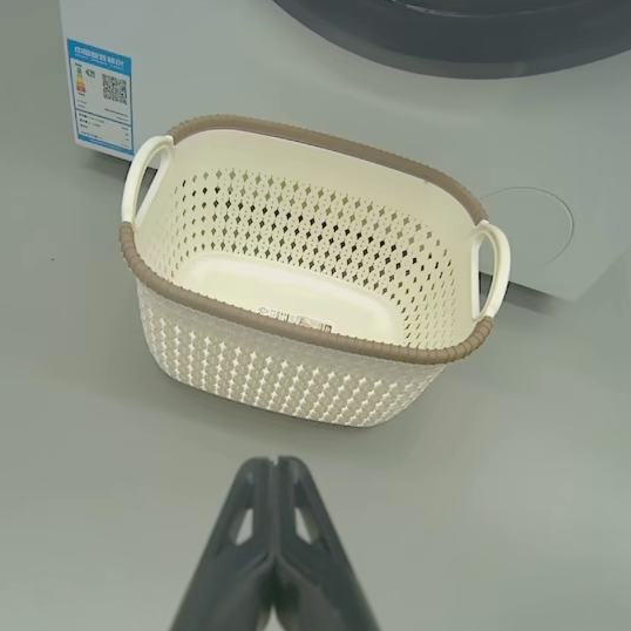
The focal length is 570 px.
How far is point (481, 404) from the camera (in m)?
0.553
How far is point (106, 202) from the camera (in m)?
0.618
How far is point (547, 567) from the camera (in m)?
0.474
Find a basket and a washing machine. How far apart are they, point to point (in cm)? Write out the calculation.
Basket: pixel (302, 239), depth ~ 57.3 cm
Washing machine: pixel (562, 89), depth ~ 44.5 cm
Gap in the image plane ~ 21.7 cm
Depth gap = 57.3 - 44.5 = 12.8 cm
Distance = sqrt(gap in the image plane**2 + depth gap**2) = sqrt(21.7**2 + 12.8**2) = 25.2 cm
